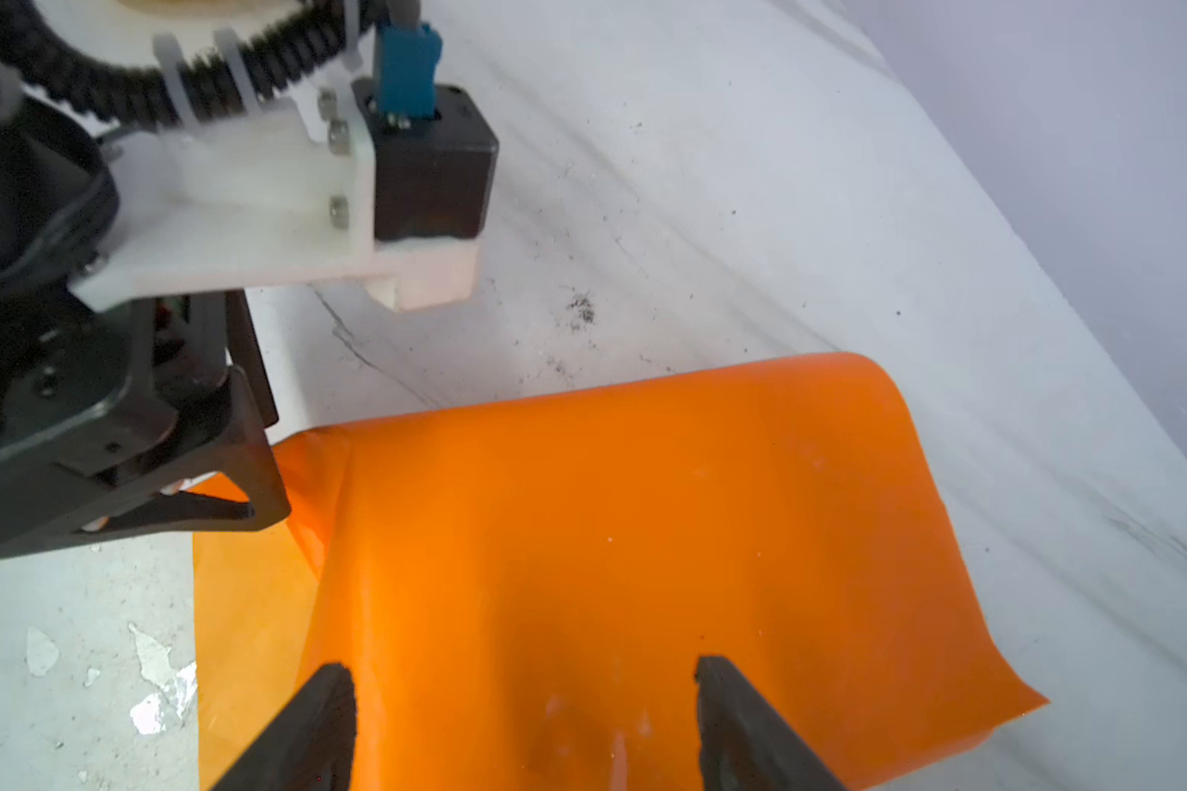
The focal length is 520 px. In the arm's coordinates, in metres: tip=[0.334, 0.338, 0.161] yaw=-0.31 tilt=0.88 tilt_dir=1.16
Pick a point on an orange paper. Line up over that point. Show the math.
Orange paper: pixel (554, 545)
Where the gripper would land: (485, 666)
Gap right in the image ~ 0.021 m
Gap up in the image ~ 0.032 m
Image right, in the arm's axes = (cos(yaw), sin(yaw)) = (cos(-0.31), sin(-0.31)) = (0.952, -0.305)
Image up, in the arm's axes = (-sin(yaw), cos(yaw)) = (0.305, 0.952)
Move = gap right * image right + gap up * image up = 0.021 * (0.952, -0.305) + 0.032 * (0.305, 0.952) = (0.030, 0.024) m
Goal = tip + move = (0.334, 0.338) + (0.030, 0.024) = (0.364, 0.362) m
Length of the move = sqrt(0.030**2 + 0.024**2) = 0.038 m
Lined up already (within 0.02 m)? 0.038 >= 0.02, so no
